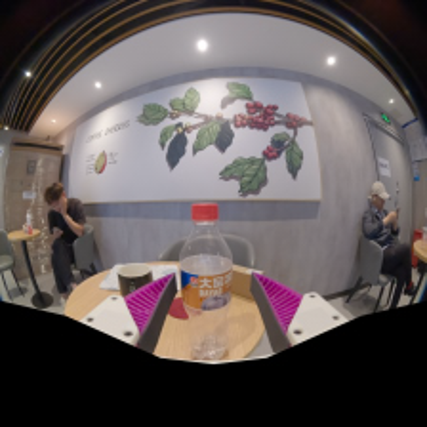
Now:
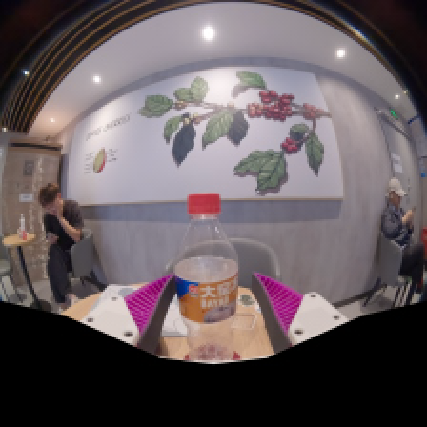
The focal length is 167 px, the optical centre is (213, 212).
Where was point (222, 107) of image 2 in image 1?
[211, 117]
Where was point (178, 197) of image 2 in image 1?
[171, 197]
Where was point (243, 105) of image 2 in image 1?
[230, 116]
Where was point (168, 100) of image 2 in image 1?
[164, 109]
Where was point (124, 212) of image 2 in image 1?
[123, 210]
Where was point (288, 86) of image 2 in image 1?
[274, 97]
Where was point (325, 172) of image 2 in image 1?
[303, 176]
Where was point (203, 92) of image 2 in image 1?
[195, 103]
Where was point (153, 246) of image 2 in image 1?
[148, 241]
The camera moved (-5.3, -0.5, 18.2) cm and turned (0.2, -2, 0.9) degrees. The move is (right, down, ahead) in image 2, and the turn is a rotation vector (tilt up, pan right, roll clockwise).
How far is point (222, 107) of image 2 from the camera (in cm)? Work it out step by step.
Same point in image 1: (211, 117)
Lens distortion: too large to triangulate
Depth by eye ≈ 110.9 cm
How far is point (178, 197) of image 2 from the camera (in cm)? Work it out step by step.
Same point in image 1: (171, 197)
Lens distortion: small
Without the rotation = (171, 197) rotated by (-0.2, 2, -0.9) degrees = (177, 198)
Shift in x = 177 − 178 = -1 px, too small to triangulate
Depth by eye ≈ 122.9 cm
